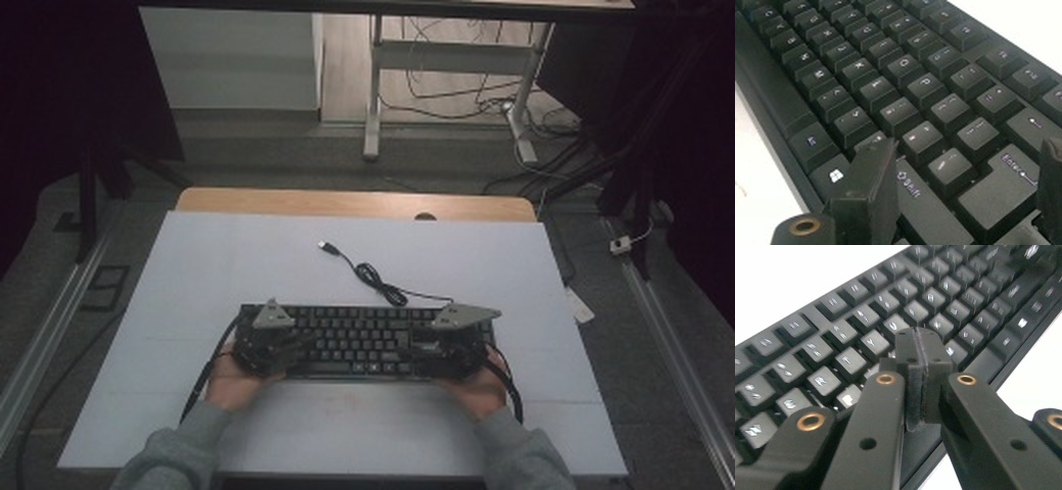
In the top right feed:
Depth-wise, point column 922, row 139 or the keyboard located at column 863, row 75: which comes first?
point column 922, row 139
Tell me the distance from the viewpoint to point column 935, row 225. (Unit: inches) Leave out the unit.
4.9
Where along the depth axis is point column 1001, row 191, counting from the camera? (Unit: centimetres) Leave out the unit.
12.6
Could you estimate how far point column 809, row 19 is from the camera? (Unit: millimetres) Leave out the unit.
222
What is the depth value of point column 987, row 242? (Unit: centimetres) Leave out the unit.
11.9
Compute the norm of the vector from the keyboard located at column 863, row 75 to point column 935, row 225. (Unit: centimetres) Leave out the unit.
8.9
